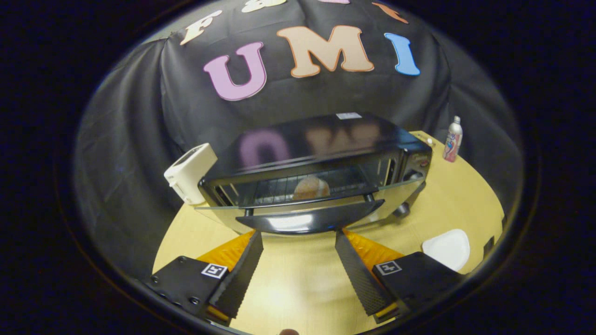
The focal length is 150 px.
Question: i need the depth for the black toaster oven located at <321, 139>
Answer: around 21.2 cm

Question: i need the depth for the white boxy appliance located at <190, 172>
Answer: around 38.5 cm

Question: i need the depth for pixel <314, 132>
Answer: around 24.2 cm

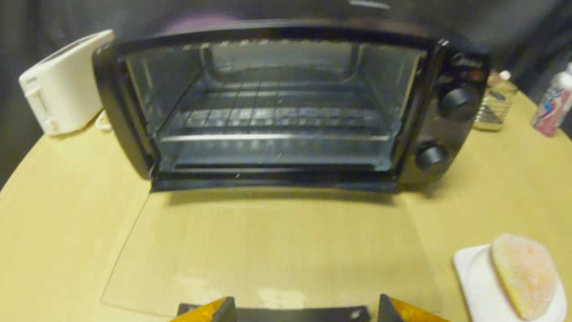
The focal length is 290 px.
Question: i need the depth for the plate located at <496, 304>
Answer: around 19.8 cm

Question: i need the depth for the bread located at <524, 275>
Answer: around 19.7 cm

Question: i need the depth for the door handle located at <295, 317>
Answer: around 18.4 cm

